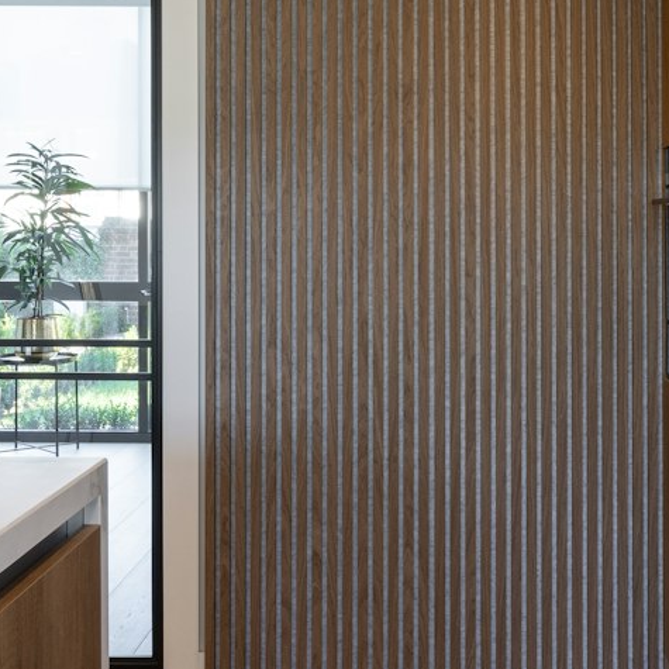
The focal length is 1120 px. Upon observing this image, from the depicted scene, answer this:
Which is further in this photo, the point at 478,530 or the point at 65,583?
the point at 478,530

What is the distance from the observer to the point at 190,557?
121 inches

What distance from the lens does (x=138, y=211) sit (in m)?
3.12

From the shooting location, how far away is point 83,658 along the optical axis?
1.49 meters

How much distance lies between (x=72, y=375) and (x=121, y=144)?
65 cm

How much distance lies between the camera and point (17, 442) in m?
3.18

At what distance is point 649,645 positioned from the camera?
3.00m

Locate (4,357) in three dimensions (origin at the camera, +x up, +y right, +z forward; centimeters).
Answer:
(-6, -91, 317)

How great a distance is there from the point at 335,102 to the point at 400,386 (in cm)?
77

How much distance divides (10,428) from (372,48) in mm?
1442

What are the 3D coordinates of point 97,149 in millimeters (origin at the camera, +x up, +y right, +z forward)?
(513, -653, 3120)

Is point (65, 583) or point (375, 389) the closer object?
point (65, 583)

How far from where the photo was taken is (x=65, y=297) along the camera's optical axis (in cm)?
315

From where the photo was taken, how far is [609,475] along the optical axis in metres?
2.98

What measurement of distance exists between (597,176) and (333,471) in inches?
41.4

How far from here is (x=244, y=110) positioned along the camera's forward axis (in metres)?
2.96

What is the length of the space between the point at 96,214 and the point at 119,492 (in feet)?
2.54

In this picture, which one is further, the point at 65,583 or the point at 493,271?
the point at 493,271

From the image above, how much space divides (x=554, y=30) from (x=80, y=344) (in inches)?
60.8

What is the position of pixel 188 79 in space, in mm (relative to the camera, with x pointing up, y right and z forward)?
(678, -388, 2961)

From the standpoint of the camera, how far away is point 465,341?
298cm
